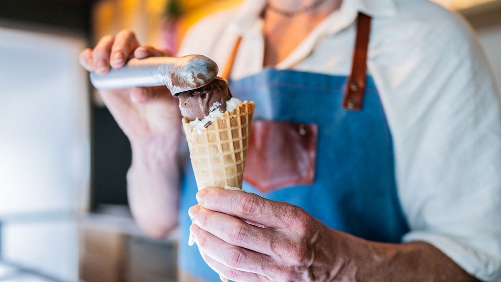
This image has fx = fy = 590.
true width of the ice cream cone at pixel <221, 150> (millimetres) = 55
